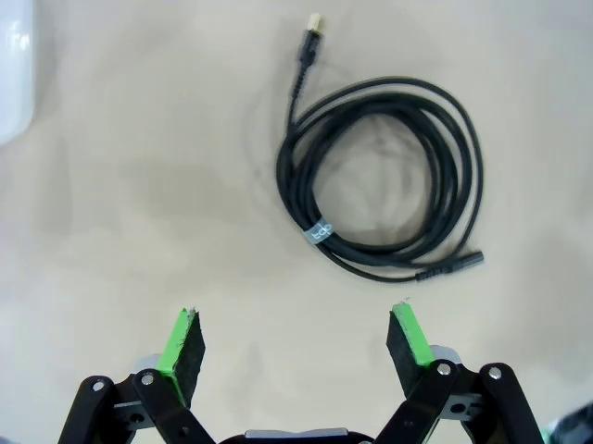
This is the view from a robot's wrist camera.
(1) distance from camera to point (46, 38)? Answer in meters. Number only.
Solution: 0.194
(2) What's the distance from my viewpoint to the narrow black barrel-shaped plug @ (453, 267)? Answer in meters. Number only.
Solution: 0.232
(3) How far off is point (205, 97) from whoever took this picture? Answer in meters. Number only.
Solution: 0.214
(4) Is point (443, 331) more in the foreground than point (233, 100)? (yes/no)
Solution: No.
(5) Estimate how far from the lens point (239, 128) is. Answer in meters. Number only.
Solution: 0.219
(6) i need the depth for point (312, 67)
Answer in meters. Number only.
Solution: 0.213
(7) i need the depth for point (141, 194)
Answer in meters. Number only.
Solution: 0.225
